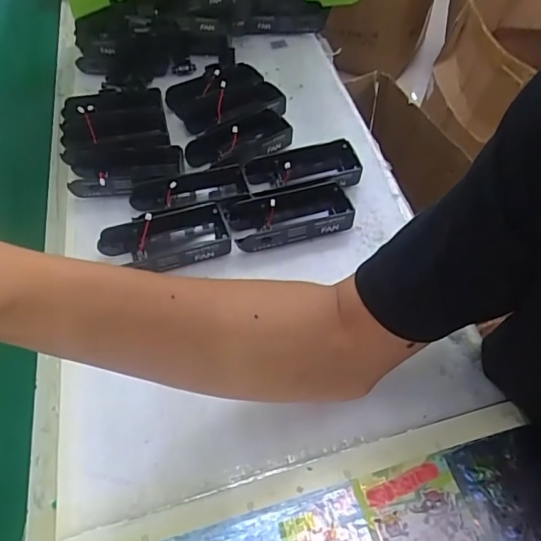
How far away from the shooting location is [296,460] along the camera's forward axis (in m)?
0.332

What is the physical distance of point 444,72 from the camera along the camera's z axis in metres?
1.198

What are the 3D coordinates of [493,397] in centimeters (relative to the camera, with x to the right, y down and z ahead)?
(16.4, 9.4, 36.1)

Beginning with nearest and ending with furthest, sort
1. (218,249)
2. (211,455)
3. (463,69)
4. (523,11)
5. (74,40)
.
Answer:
1. (211,455)
2. (218,249)
3. (74,40)
4. (463,69)
5. (523,11)

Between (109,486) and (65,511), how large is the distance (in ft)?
0.097

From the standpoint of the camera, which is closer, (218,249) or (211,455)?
(211,455)

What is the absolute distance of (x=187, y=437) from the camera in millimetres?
340

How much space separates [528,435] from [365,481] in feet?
0.410

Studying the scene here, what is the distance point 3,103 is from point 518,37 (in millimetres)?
1272

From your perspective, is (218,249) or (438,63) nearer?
(218,249)

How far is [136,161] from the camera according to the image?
0.488 meters

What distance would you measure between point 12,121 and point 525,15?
1.312 m

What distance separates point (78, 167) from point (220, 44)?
259 mm

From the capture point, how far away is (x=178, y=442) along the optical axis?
13.34 inches

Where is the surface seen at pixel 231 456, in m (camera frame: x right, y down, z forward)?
(-0.026, 0.126, 0.334)

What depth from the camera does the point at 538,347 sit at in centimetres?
36.3

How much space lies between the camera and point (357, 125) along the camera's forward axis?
0.544 metres

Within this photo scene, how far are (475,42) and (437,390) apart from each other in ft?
3.334

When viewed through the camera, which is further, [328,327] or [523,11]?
[523,11]

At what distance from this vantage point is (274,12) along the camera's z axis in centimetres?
61.8

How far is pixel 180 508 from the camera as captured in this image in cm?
31.2

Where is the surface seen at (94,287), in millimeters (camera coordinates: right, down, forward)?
(-74, 7, 207)

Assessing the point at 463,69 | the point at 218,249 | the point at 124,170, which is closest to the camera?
the point at 218,249
